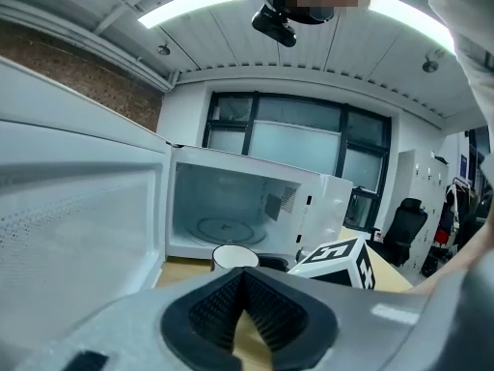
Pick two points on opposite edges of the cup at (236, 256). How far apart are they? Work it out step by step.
Actual size ≈ 7.1 cm
Edges: (211, 258), (256, 255)
Size in pixels = √((256 − 211)² + (258 − 255)²) = 45 px
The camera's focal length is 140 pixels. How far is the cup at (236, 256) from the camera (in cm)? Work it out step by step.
Depth = focal length × actual size / size in pixels = 140 × 7.1 / 45 = 22.1 cm
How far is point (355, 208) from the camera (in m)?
2.230
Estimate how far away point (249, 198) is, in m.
0.567
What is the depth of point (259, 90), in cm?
245.2
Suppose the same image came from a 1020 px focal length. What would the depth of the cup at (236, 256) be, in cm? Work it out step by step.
Depth = focal length × actual size / size in pixels = 1020 × 7.1 / 45 = 160.9 cm
